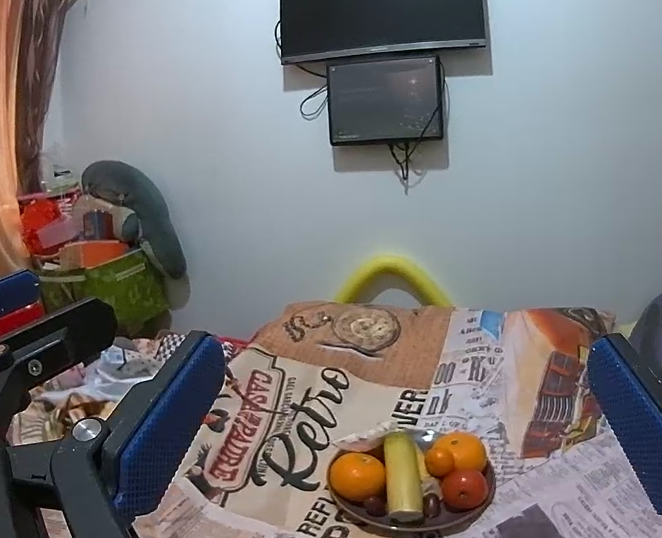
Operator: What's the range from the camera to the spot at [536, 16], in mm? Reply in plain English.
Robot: It's 1193mm away.
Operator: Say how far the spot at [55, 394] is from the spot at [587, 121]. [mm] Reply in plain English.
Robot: It's about 1741mm.
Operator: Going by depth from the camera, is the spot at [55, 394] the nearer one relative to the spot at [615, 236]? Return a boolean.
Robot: true
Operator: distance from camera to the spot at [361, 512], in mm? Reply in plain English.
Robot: The depth is 419mm.
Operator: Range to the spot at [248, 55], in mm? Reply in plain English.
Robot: Close to 1526mm.
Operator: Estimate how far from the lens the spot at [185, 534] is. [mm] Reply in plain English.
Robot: Around 400mm.
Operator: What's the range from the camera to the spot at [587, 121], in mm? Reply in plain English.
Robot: About 1247mm.
